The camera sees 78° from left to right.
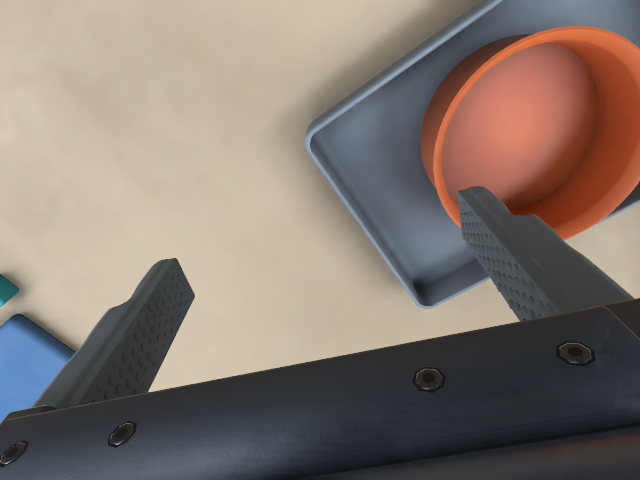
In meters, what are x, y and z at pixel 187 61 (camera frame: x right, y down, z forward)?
(-0.078, -0.106, 0.234)

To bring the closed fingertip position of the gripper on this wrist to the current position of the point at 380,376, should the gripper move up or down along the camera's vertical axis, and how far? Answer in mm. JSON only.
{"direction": "down", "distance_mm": 19}

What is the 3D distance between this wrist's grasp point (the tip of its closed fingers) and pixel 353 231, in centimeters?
13.1

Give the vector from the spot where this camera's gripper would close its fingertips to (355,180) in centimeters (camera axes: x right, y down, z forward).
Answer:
(2.5, -4.2, 10.8)

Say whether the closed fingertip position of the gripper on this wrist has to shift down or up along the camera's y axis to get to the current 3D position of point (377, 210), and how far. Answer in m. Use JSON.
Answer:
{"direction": "up", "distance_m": 0.023}

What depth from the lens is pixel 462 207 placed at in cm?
13.9

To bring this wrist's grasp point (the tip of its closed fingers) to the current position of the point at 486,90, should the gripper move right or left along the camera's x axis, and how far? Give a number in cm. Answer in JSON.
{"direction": "right", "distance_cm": 10.0}

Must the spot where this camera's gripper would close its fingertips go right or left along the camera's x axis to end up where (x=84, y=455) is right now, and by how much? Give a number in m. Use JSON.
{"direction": "left", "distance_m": 0.036}

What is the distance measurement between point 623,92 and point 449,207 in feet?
0.357

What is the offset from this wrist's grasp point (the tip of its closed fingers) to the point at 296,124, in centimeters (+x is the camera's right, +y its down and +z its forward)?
(-1.4, -7.6, 9.4)

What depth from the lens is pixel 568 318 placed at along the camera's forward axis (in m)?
0.062

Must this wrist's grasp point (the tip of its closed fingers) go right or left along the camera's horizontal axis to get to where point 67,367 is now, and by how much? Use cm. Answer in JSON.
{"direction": "left", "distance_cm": 6.8}

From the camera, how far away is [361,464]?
0.169 ft

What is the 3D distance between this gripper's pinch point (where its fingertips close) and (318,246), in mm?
134

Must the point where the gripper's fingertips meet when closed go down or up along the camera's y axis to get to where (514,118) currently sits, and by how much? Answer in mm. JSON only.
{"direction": "up", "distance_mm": 77}

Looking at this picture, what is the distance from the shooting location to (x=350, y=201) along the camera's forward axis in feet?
0.818

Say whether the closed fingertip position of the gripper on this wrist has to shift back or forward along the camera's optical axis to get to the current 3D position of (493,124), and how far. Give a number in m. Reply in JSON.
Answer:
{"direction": "forward", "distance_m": 0.086}

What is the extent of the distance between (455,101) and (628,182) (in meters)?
0.111

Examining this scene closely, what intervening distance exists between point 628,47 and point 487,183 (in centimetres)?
9.8

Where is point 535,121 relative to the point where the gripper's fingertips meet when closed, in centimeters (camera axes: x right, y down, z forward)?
(13.3, -7.5, 8.5)
